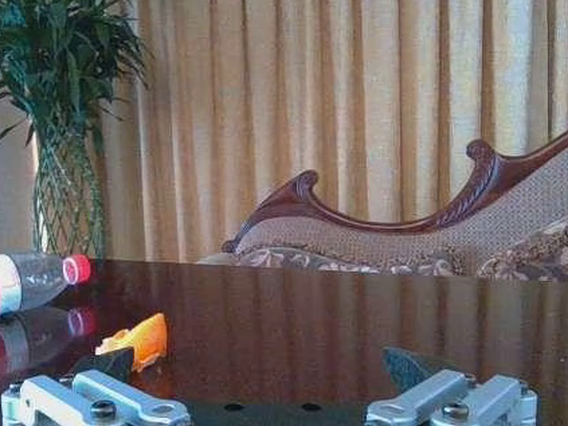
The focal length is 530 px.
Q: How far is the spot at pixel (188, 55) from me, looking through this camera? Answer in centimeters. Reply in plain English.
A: The distance from the camera to the spot at pixel (188, 55) is 259.3 cm.
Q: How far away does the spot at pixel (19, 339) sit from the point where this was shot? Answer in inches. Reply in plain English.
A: The spot at pixel (19, 339) sits 17.6 in from the camera.
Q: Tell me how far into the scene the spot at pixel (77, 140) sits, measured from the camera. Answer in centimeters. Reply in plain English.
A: The depth of the spot at pixel (77, 140) is 212.0 cm.
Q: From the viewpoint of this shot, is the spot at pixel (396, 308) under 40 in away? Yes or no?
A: yes
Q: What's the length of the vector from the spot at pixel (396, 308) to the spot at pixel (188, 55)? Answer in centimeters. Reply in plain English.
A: The estimated distance from the spot at pixel (188, 55) to the spot at pixel (396, 308) is 234.0 cm.
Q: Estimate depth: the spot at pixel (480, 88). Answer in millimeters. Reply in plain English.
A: The spot at pixel (480, 88) lies at roughly 2142 mm from the camera.
